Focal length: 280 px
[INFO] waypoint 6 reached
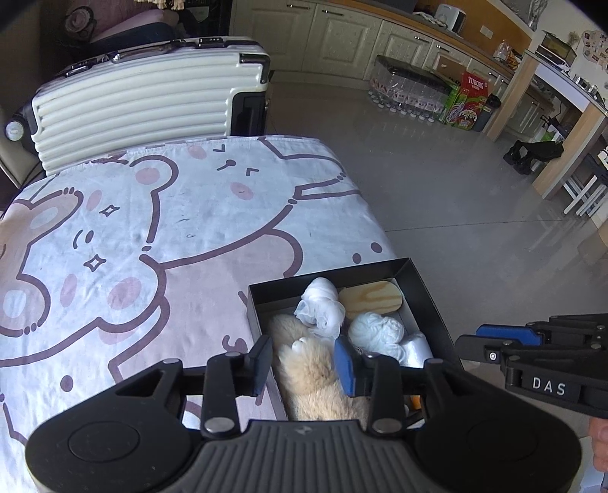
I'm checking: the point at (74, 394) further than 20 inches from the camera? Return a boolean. false
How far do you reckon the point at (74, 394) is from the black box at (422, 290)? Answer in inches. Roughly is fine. 17
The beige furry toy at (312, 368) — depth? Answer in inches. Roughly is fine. 9
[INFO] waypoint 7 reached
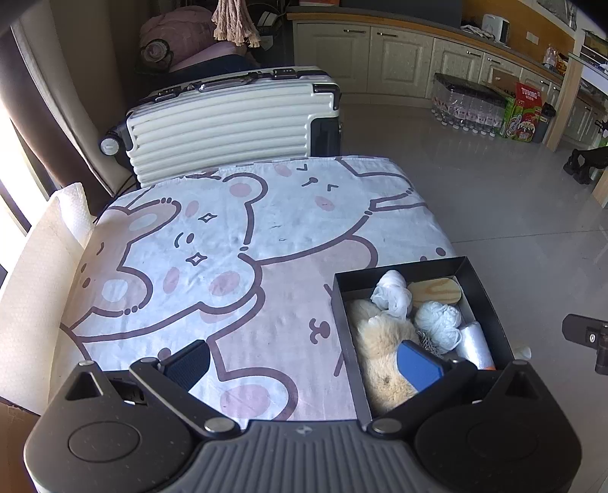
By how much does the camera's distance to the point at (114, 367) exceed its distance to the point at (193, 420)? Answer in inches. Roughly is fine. 11
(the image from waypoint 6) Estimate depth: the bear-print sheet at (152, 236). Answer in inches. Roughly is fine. 14
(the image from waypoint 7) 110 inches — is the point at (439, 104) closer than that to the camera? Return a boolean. true
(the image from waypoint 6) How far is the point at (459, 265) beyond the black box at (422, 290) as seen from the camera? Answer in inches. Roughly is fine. 15
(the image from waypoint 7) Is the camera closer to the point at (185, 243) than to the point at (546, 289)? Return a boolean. true
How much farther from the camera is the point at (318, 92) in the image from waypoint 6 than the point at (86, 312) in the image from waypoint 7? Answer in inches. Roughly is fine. 30
